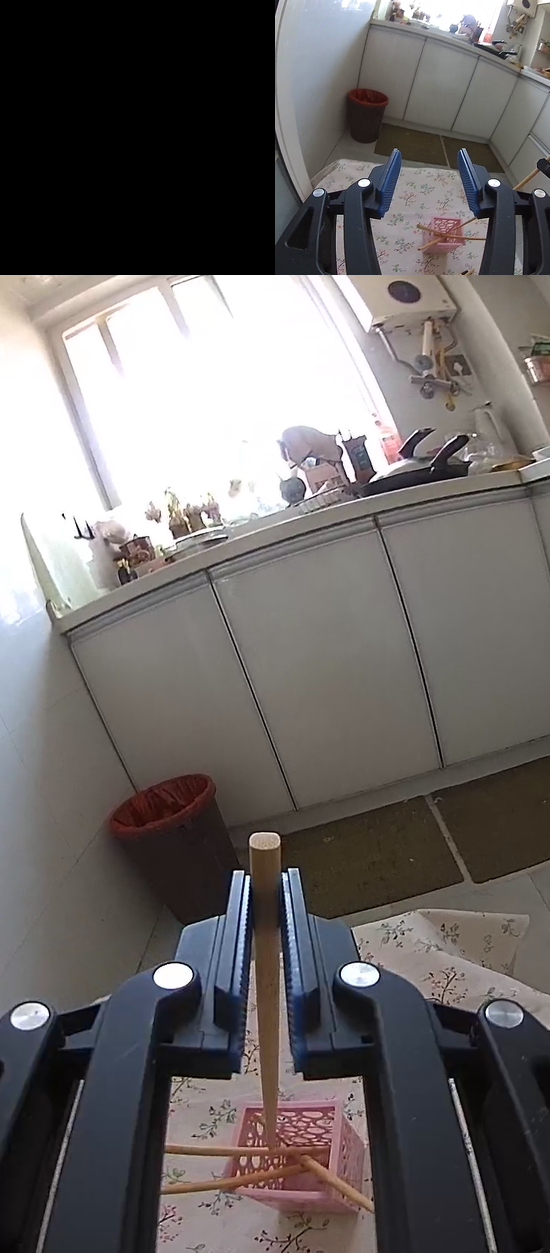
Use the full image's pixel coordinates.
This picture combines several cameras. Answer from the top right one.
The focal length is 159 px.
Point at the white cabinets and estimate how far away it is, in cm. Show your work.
Pixel: (441, 90)
Opposite edges: (414, 79), (464, 95)
Size in pixels = √((464 - 414)² + (95 - 79)²) = 52 px
Physical size ≈ 39.4 cm
Depth = focal length · physical size / size in pixels = 159 · 39.4 / 52 = 120.5 cm
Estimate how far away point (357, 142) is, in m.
0.97
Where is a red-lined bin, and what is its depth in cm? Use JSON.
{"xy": [367, 115], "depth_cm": 89.2}
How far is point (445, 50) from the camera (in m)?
1.03
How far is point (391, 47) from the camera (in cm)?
99.0
